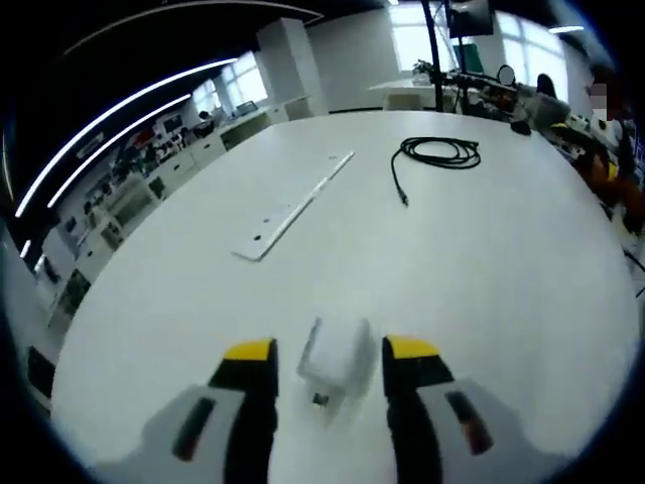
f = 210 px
<question>Which one is deeper in the image, the spot at pixel x=205, y=190 or the spot at pixel x=461, y=248?</question>
<answer>The spot at pixel x=205, y=190.</answer>
<question>Is the spot at pixel x=372, y=98 nearer the camera than the spot at pixel x=434, y=382 is?</question>
<answer>No.</answer>
<question>Quick one: the spot at pixel x=255, y=258 or the spot at pixel x=389, y=77, which is farther out from the camera?</question>
<answer>The spot at pixel x=389, y=77.</answer>
<question>The spot at pixel x=389, y=77 is how far from the spot at pixel x=434, y=382? Use cm.</question>
<answer>522.2cm.</answer>
<question>Checking: how far is the spot at pixel x=403, y=214 from my camera right now? Use cm.</question>
<answer>23.7cm.</answer>
<question>What's the 3D distance the spot at pixel x=403, y=214 to the spot at pixel x=461, y=248? Use cm.</question>
<answer>8.1cm.</answer>
